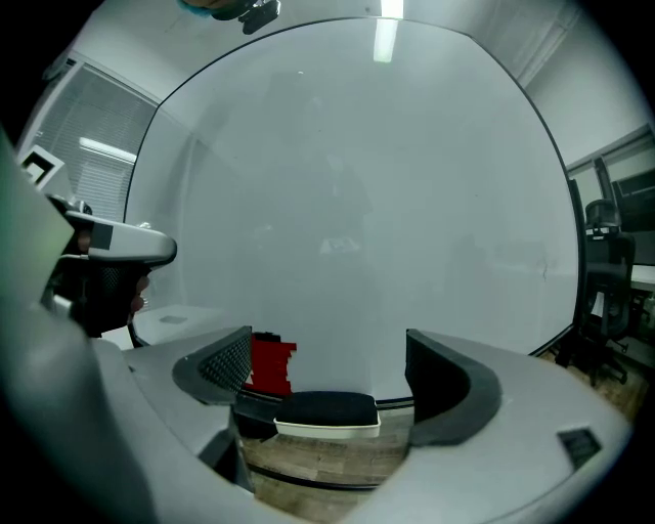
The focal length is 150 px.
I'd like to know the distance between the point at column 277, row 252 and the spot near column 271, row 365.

14.2 centimeters

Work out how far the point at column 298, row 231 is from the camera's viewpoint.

15.7 centimeters

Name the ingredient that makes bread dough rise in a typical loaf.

Yeast

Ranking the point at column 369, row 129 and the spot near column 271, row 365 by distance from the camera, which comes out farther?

the spot near column 271, row 365

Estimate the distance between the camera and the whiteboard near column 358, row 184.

14.7 centimeters

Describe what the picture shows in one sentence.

A wide-angle view past two gripper fingers shows a large, mostly blank whiteboard in an office-like room, with a red object and a dark pad with a white edge near the bottom and a black office chair on the right.

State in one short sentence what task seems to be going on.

The gripper seems to be facing a mostly blank whiteboard, perhaps to wipe or write on it, but the exact task isn't clear.

